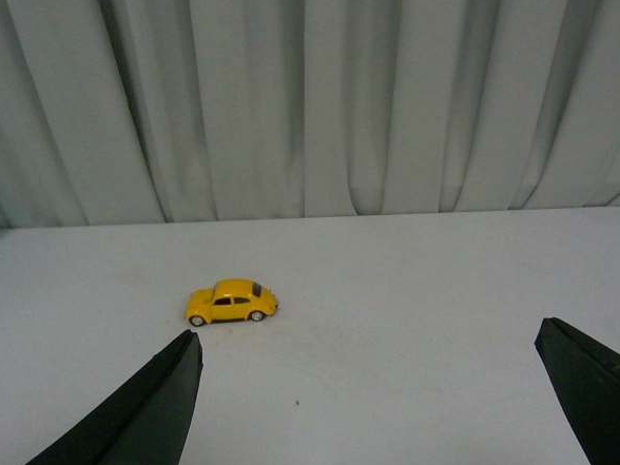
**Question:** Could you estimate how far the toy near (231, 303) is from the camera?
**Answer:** 18.0 in

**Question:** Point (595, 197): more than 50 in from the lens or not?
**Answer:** no

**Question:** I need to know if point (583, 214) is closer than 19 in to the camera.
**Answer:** no

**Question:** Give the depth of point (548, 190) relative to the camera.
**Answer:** 25.4 in

